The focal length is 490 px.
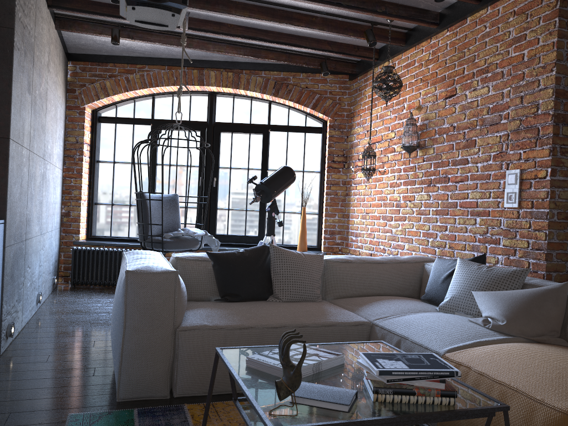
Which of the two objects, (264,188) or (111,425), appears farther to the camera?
(264,188)

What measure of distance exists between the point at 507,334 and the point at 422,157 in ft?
7.39

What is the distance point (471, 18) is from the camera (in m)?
3.84

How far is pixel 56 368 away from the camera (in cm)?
285

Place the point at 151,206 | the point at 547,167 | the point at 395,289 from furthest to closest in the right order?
the point at 151,206 → the point at 395,289 → the point at 547,167

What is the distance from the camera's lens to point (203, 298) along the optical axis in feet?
10.5

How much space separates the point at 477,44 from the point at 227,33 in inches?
88.2

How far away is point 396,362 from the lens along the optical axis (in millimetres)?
1562

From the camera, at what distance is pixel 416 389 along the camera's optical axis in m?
1.47

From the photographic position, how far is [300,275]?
319 cm

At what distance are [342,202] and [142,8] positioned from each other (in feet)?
11.3

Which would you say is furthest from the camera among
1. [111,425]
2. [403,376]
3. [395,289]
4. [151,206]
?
[151,206]

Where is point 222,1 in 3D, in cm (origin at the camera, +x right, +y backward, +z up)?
(-52, -410, 179)

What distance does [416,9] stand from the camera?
410cm

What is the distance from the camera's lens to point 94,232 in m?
6.12

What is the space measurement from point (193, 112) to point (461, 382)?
142 ft

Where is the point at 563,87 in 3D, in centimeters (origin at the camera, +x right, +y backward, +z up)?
(176, -310, 81)

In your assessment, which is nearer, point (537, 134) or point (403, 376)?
point (403, 376)

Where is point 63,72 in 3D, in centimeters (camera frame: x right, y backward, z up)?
(-242, -541, 158)

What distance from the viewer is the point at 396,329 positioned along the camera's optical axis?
2648mm

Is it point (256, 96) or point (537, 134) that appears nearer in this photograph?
point (537, 134)

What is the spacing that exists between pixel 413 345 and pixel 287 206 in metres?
41.3

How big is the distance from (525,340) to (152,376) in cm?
182
